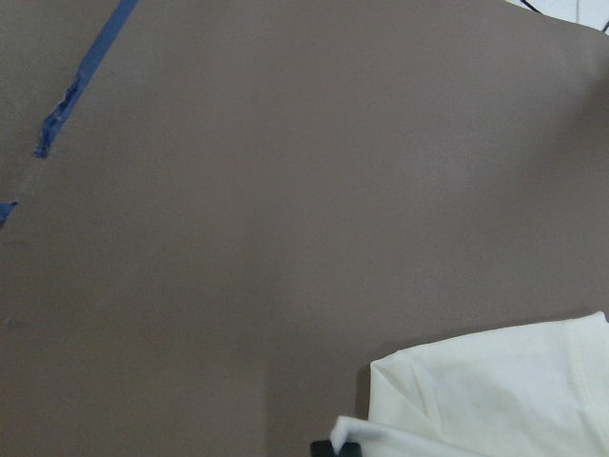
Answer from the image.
Prompt: Give the depth of point column 198, row 366 relative to the camera.
a) 6.9 cm
b) 21.7 cm
c) 12.3 cm
d) 38.5 cm
Response: b

Prompt: From where this photo was taken, how far away is point column 299, row 407?
a) 36.6 cm
b) 61.1 cm
c) 13.2 cm
d) 22.0 cm
Response: d

Prompt: Is point column 145, row 339 or is point column 595, row 337 the farther one from the camera?
a) point column 145, row 339
b) point column 595, row 337
Response: b

Prompt: What depth would a depth sensor at the camera report for point column 397, row 191?
a) 52.8 cm
b) 27.5 cm
Response: b

Prompt: If I'm looking through this camera, how far away is point column 283, row 176?
a) 8.8 cm
b) 45.5 cm
c) 26.3 cm
d) 15.2 cm
Response: c

Prompt: Tell me the distance from the viewpoint to point column 141, row 199.
a) 13.1 cm
b) 7.1 cm
c) 24.1 cm
d) 44.5 cm
Response: c

